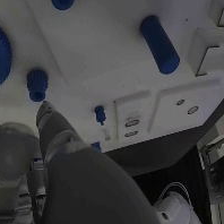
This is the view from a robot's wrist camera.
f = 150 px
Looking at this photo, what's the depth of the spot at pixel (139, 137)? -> about 13.1 in
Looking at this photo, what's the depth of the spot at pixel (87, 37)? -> about 4.8 in
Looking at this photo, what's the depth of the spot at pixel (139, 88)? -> about 8.3 in
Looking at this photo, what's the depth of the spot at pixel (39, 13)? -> about 3.6 in
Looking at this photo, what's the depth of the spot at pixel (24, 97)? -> about 6.2 in
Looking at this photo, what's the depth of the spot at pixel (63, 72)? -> about 5.5 in
